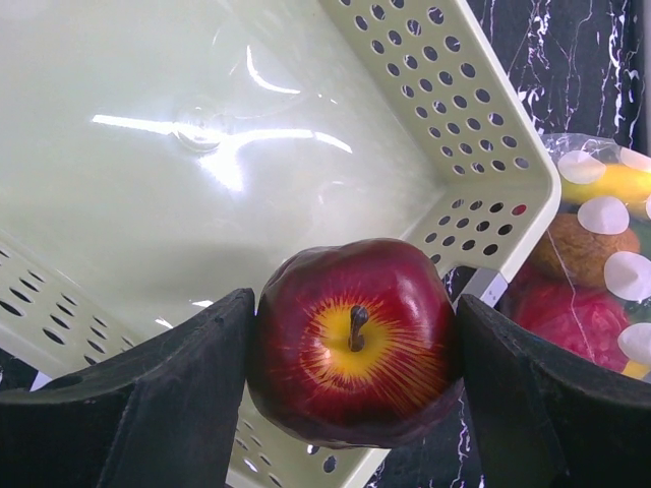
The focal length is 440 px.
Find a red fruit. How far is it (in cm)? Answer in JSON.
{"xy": [355, 361], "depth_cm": 11.8}
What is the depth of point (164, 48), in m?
0.205
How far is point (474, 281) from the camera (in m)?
0.223
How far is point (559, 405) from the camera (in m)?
0.072
